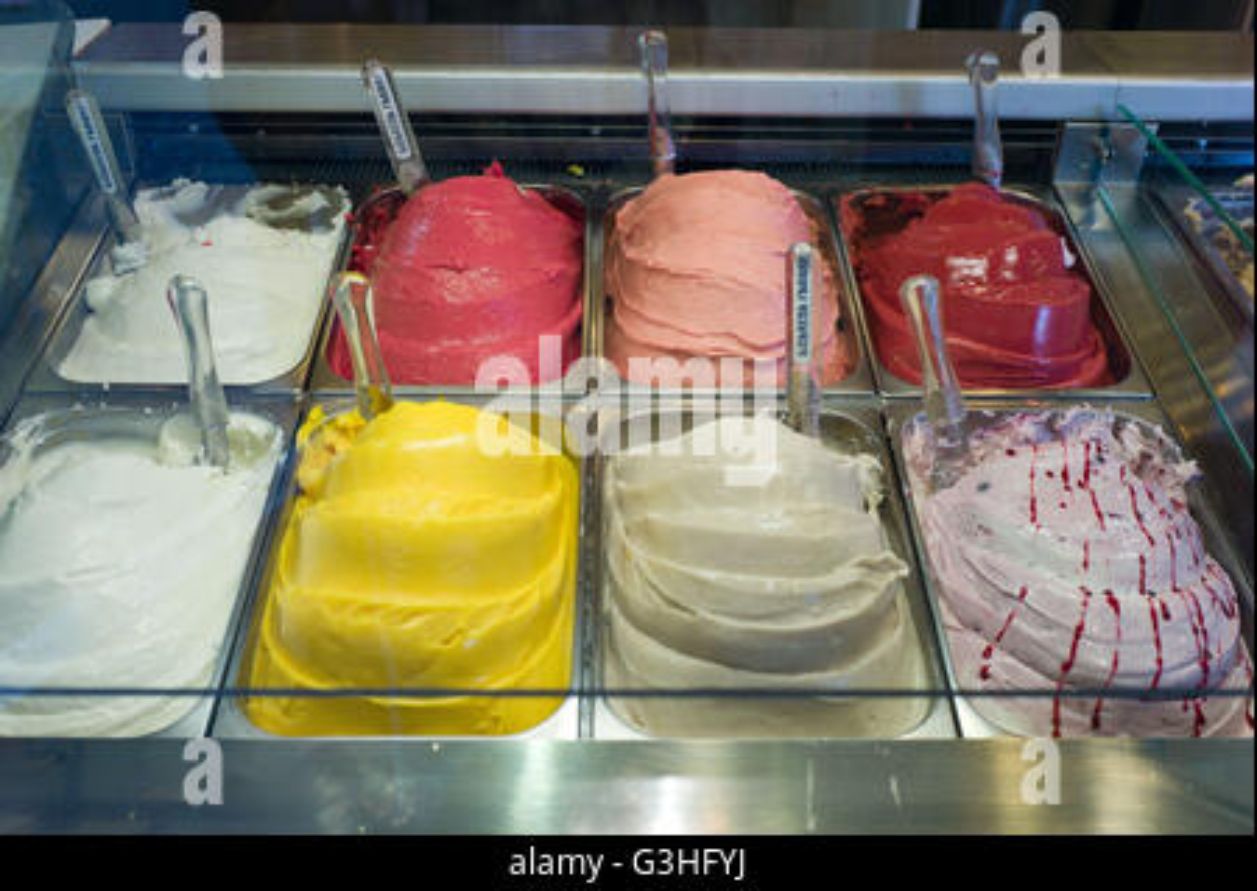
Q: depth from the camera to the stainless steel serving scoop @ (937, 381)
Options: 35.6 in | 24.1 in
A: 35.6 in
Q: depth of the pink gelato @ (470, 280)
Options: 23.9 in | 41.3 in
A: 41.3 in
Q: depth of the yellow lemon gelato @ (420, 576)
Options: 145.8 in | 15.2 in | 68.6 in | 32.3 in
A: 32.3 in
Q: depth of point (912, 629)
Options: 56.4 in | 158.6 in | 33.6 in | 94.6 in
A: 33.6 in
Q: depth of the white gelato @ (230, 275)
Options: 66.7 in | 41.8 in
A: 41.8 in
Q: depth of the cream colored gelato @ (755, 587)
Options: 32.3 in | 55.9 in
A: 32.3 in
